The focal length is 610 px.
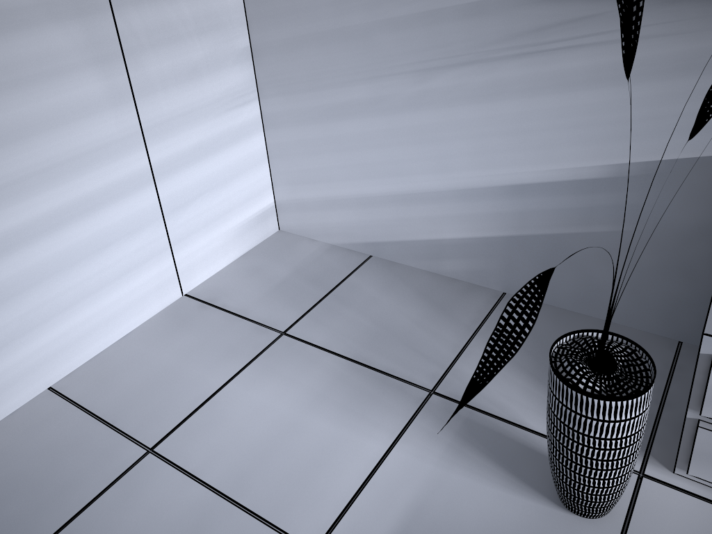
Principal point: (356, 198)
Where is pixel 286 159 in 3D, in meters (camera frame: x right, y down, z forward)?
(-0.31, -0.17, 2.70)

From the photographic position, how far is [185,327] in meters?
2.30

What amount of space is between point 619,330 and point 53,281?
189 cm

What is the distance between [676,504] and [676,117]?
3.33ft

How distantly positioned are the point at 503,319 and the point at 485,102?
1.13 metres

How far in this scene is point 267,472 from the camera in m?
1.68

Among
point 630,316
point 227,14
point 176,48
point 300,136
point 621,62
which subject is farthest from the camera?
point 300,136

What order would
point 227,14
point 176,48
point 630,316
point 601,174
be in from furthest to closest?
point 227,14
point 176,48
point 630,316
point 601,174

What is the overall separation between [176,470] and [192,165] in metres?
1.14

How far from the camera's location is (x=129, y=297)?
227cm

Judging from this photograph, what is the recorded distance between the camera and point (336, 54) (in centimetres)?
232

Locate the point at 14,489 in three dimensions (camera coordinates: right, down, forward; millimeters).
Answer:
(-944, 804, 1697)

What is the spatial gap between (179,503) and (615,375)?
3.75ft

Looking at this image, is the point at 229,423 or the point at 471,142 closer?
the point at 229,423

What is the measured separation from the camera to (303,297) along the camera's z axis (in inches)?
94.8

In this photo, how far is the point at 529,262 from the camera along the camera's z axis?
7.26 ft

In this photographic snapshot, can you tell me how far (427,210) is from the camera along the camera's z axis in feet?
7.80

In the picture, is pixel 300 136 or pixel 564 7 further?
pixel 300 136

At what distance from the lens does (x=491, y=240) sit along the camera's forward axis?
2268 millimetres

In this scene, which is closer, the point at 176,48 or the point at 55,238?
the point at 55,238

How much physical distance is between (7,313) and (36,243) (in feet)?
0.75

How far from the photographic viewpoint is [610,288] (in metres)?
2.07

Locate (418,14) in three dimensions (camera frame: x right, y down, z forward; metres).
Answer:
(0.21, -0.62, 2.06)
